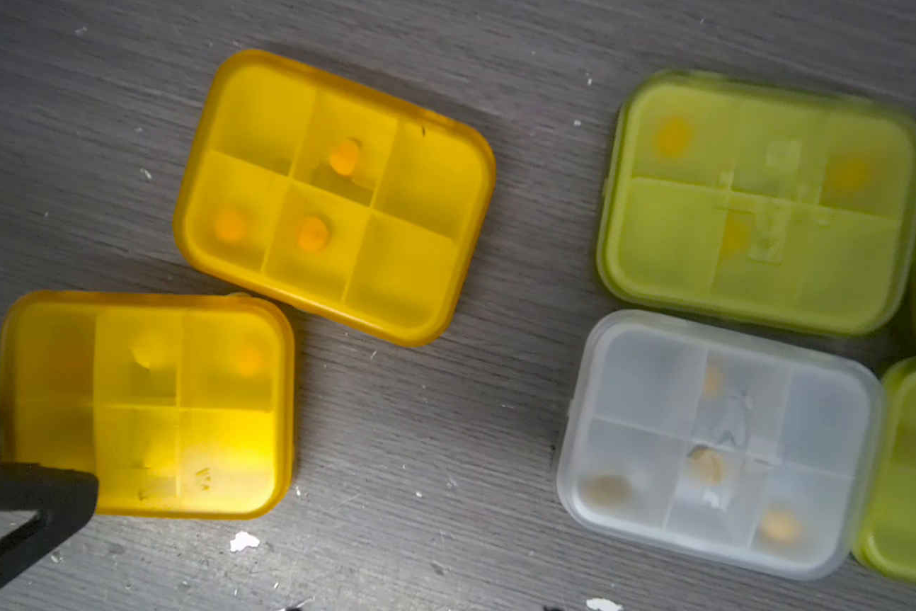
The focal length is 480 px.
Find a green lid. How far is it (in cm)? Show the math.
Location: (761, 192)
Endpoints: (607, 178), (915, 227)
Size in pixels = sqrt((915 - 607)^2 + (227 - 178)^2) = 312 px
Physical size ≈ 9.3 cm
Depth = focal length * physical size / size in pixels = 480 * 9.3 / 312 = 14.3 cm
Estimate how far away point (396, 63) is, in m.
0.17
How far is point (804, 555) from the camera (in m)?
0.15
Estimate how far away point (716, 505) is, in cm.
15.1
